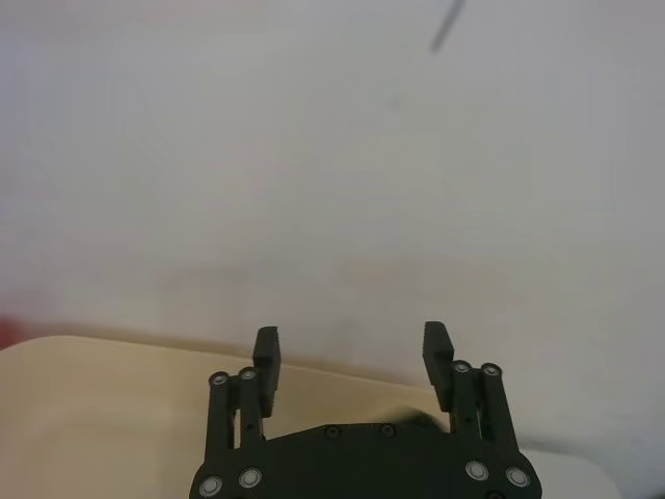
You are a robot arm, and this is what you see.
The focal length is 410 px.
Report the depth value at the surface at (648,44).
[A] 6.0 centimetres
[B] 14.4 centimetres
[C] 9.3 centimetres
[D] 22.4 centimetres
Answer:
[B] 14.4 centimetres
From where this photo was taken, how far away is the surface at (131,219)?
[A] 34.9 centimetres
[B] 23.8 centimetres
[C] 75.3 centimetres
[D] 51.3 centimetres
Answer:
[B] 23.8 centimetres
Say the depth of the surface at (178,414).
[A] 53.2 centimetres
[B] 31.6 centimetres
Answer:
[B] 31.6 centimetres
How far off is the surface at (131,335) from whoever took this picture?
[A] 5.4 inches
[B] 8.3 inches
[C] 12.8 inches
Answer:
[C] 12.8 inches
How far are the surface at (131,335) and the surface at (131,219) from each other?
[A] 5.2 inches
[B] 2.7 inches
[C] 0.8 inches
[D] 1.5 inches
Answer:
[A] 5.2 inches
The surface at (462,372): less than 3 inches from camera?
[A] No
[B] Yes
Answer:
[A] No
